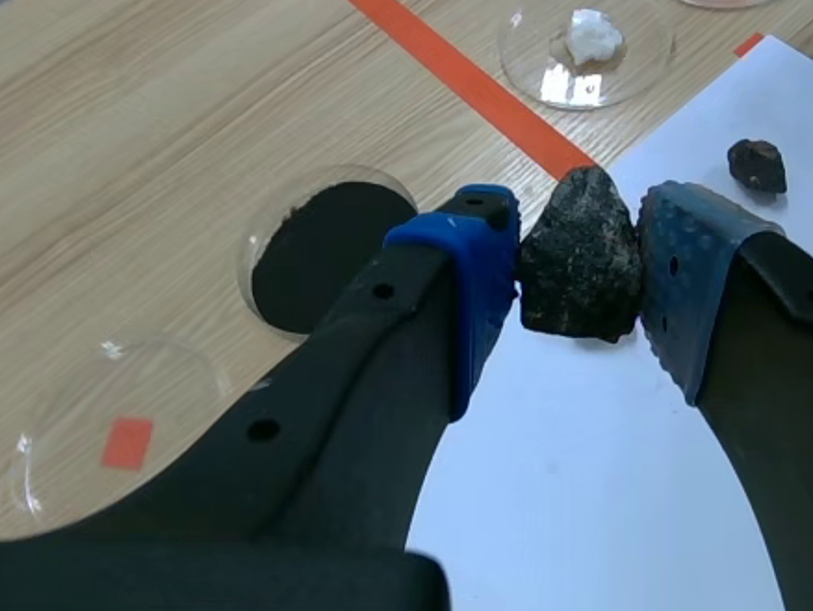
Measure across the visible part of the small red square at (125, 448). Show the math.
True size ≈ 2.1 cm
Opposite edges: (121, 469), (133, 418)
Size in the image = √((133 − 121)² + (469 − 418)²) = 52 px
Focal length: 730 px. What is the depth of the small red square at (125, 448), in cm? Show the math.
Depth = focal length × true size / size in the image = 730 × 2.1 / 52 = 29.5 cm
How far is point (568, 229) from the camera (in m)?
0.14
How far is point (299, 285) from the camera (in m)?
0.34
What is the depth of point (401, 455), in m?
0.10
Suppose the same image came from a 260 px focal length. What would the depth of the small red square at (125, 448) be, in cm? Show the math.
Depth = focal length × true size / size in the image = 260 × 2.1 / 52 = 10.5 cm
